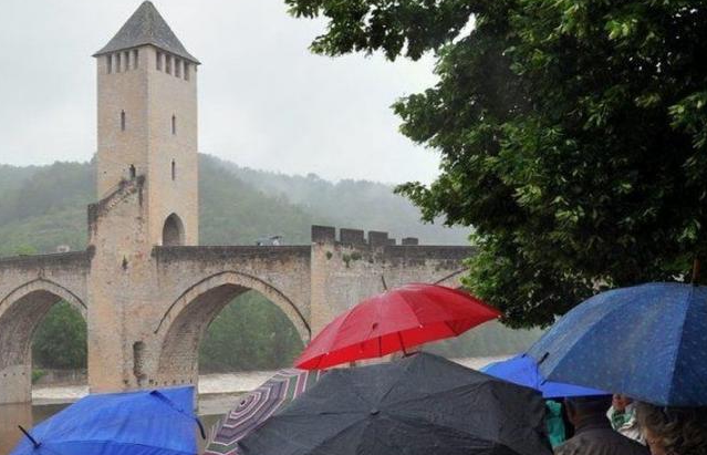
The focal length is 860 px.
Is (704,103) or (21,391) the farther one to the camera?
(21,391)

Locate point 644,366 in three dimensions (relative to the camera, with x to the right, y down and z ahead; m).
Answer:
(1.07, 0.51, 3.14)

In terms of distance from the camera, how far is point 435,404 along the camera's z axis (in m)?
3.28

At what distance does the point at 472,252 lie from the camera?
20.0 m

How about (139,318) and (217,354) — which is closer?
(139,318)

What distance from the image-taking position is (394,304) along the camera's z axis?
19.0 ft

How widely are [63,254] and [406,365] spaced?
25.9 meters

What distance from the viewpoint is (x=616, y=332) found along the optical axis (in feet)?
11.0

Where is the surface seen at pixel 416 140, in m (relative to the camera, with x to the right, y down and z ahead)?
(0.64, -0.89, 8.74)

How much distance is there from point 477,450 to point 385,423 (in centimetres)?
34

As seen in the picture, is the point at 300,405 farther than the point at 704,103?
No

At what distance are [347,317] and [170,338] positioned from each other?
20.7 meters

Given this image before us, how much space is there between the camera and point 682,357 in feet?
10.1

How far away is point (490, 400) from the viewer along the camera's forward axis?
3.36m

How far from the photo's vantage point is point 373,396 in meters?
3.31

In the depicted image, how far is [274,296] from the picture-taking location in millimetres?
23116

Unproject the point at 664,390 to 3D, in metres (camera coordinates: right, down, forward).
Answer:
(1.08, 0.56, 2.97)

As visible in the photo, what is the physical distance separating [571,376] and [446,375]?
519 mm

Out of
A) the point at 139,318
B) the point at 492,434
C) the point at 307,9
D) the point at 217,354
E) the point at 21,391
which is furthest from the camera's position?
the point at 217,354

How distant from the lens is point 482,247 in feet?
31.6

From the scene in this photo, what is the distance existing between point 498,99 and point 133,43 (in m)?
21.1

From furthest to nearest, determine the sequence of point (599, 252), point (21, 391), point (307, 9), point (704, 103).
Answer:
point (21, 391)
point (307, 9)
point (599, 252)
point (704, 103)

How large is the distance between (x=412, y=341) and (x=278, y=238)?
20725mm
